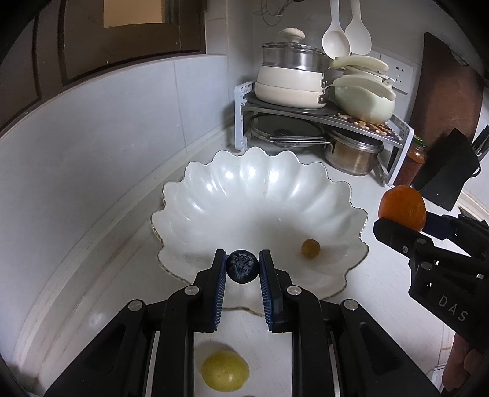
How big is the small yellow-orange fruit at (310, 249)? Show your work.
Physical size ≈ 2.6 cm
Edges: (306, 258), (315, 240)
Size in pixels = √((315 − 306)² + (258 − 240)²) = 20 px
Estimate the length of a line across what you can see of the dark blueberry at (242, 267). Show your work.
Physical size ≈ 2.1 cm
Edges: (242, 249), (242, 284)
Size in pixels = 284 − 249 = 35 px
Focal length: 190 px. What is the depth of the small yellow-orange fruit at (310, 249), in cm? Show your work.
Distance from the camera = focal length × physical size ÷ size in pixels = 190 × 2.6 ÷ 20 = 24.7 cm
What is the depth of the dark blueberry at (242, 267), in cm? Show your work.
Distance from the camera = focal length × physical size ÷ size in pixels = 190 × 2.1 ÷ 35 = 11.4 cm
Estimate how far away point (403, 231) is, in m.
0.091
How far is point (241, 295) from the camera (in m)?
0.193
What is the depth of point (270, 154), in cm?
45.3
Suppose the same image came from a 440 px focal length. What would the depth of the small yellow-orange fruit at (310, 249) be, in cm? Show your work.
Distance from the camera = focal length × physical size ÷ size in pixels = 440 × 2.6 ÷ 20 = 57.2 cm
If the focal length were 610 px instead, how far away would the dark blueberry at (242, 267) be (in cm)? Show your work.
Distance from the camera = focal length × physical size ÷ size in pixels = 610 × 2.1 ÷ 35 = 36.6 cm
